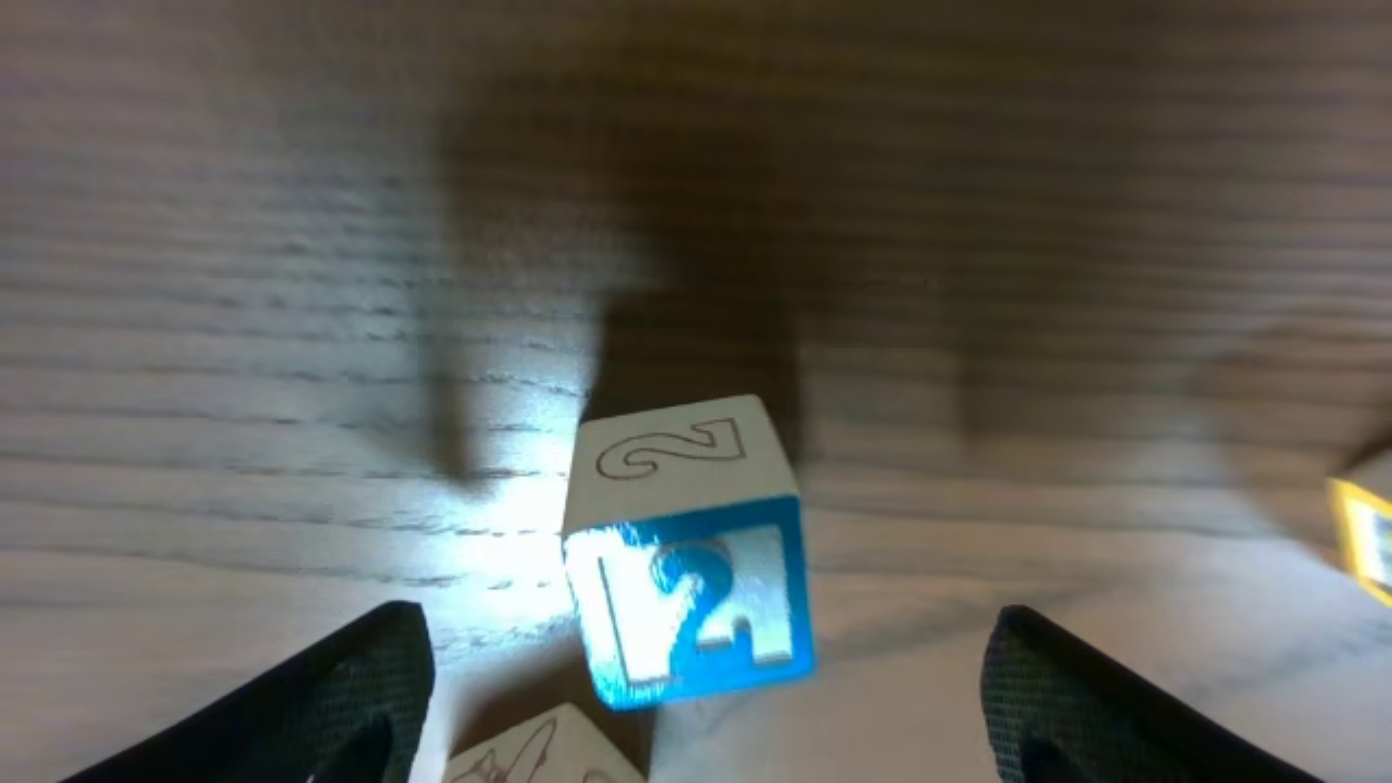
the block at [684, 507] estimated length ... 4.1 cm
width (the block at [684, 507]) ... 2.8 cm
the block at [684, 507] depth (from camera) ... 8.4 cm
